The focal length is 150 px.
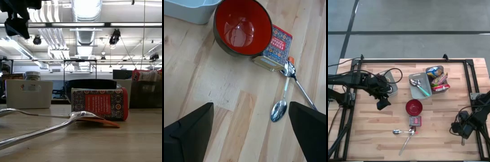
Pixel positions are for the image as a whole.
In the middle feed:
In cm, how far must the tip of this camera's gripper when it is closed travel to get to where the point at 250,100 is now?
21.2

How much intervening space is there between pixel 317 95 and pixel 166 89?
36.8 centimetres

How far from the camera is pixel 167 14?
265mm

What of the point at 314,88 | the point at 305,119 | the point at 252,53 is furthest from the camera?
the point at 314,88

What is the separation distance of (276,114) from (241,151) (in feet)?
0.368

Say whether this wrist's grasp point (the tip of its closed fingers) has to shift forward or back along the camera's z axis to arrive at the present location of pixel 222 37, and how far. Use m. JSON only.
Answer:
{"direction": "forward", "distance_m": 0.157}

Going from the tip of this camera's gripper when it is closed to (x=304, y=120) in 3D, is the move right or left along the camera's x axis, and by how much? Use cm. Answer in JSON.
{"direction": "right", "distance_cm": 3.0}

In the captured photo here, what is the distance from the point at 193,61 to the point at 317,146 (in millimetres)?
258

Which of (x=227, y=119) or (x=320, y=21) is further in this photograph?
(x=320, y=21)

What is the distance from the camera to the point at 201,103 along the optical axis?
27.9 centimetres

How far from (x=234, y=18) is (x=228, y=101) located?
165mm

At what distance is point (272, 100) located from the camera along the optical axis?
342mm

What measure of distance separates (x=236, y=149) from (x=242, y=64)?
7.02 inches

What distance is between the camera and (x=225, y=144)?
0.944ft

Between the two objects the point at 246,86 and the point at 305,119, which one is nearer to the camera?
the point at 305,119

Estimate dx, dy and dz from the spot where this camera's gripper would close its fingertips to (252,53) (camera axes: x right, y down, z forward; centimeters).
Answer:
(0.7, -6.9, 15.4)

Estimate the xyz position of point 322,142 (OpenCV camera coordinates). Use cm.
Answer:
(3.8, 3.0, 7.3)

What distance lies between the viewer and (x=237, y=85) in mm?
313

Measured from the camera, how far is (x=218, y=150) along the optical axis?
11.09 inches

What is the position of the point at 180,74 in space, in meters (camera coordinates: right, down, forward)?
(-0.122, -0.012, 0.270)

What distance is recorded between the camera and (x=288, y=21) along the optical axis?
15.38 inches

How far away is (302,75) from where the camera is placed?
38.7cm

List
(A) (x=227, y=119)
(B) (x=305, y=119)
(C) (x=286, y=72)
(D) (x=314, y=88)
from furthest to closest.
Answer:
(D) (x=314, y=88), (C) (x=286, y=72), (A) (x=227, y=119), (B) (x=305, y=119)

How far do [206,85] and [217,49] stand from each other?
0.080 metres

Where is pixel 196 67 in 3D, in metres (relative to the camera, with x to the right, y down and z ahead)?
(-0.096, -0.026, 0.283)

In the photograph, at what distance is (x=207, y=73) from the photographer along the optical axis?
11.44 inches

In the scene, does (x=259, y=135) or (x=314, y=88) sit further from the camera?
(x=314, y=88)
